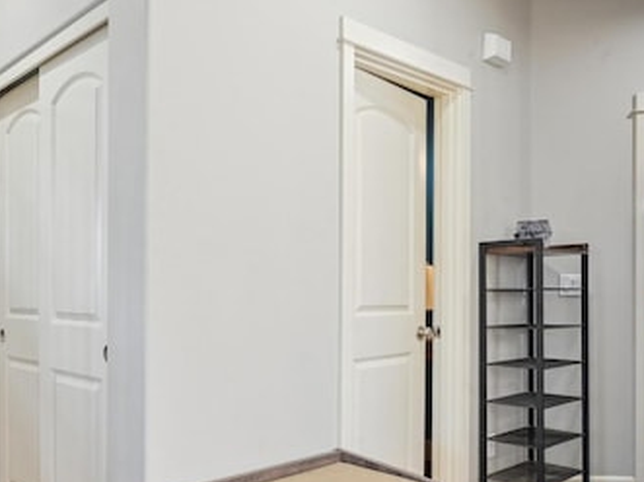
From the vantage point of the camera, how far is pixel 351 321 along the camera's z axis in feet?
8.33

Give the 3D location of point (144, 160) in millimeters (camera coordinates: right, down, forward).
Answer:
(-534, -242, 1883)

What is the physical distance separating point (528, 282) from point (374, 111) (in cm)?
137

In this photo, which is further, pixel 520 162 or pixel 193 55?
pixel 520 162

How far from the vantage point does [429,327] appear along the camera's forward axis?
10.3 feet

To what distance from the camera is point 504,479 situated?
321cm

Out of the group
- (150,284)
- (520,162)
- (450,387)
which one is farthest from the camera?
(520,162)

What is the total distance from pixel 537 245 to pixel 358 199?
981 millimetres

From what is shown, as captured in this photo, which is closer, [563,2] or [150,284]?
[150,284]

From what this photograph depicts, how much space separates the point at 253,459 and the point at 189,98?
3.96 feet

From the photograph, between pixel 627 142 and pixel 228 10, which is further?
pixel 627 142

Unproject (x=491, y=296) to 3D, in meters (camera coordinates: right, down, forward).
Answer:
(0.84, 0.29, 3.36)

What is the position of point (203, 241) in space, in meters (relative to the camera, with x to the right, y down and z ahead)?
(-0.38, 0.00, 2.00)

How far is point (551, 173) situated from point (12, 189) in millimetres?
2868

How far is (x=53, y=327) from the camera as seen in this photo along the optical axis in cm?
240

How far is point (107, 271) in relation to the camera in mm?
2015

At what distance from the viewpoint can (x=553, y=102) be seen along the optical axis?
12.6ft

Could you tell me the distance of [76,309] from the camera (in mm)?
2286

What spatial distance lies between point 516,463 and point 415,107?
1915 mm

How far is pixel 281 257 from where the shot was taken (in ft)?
7.39

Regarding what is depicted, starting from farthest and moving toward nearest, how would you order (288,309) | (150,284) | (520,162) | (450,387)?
(520,162) → (450,387) → (288,309) → (150,284)

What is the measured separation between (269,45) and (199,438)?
1.36m

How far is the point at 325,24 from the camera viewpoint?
2.51 metres
